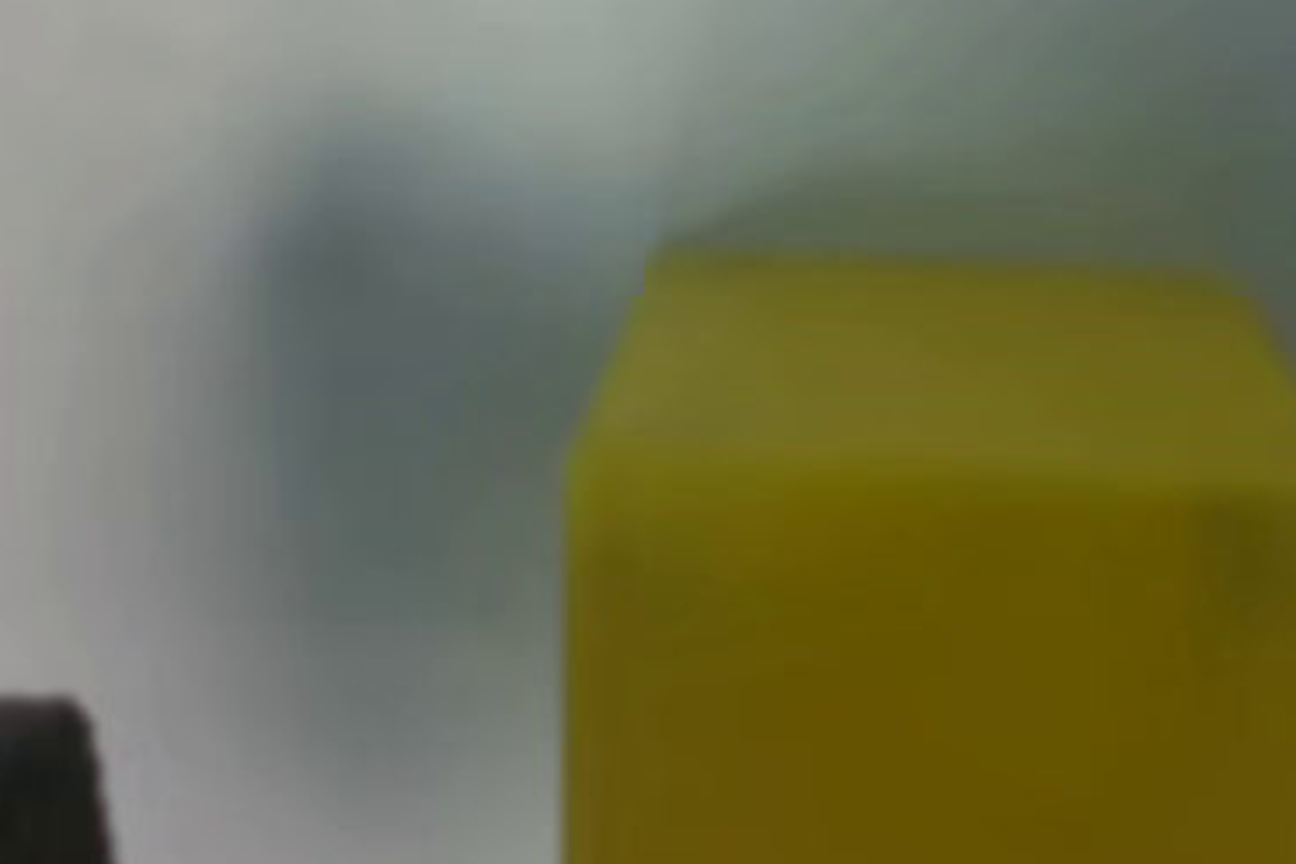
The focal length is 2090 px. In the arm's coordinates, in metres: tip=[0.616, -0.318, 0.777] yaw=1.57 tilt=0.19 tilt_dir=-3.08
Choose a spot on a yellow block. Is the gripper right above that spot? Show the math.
Yellow block: pixel (956, 555)
Going straight down, the gripper lands at: (941, 791)
Offset right in the picture ≈ 0.000 m
Offset up in the picture ≈ 0.017 m
Picture right, in the arm's axes = (cos(yaw), sin(yaw)) = (cos(1.57), sin(1.57)) = (0.001, 1.000)
Picture up, in the arm's axes = (-sin(yaw), cos(yaw)) = (-1.000, 0.001)
Move = offset right * picture right + offset up * picture up = 0.000 * (0.001, 1.000) + 0.017 * (-1.000, 0.001) = (-0.017, 0.000) m
Target = tip + move = (0.616, -0.318) + (-0.017, 0.000) = (0.599, -0.318) m
Distance to move = sqrt((-0.017)^2 + 0.000^2) = 0.017 m
Lined up (within 0.02 m)? 0.017 < 0.02, so yes
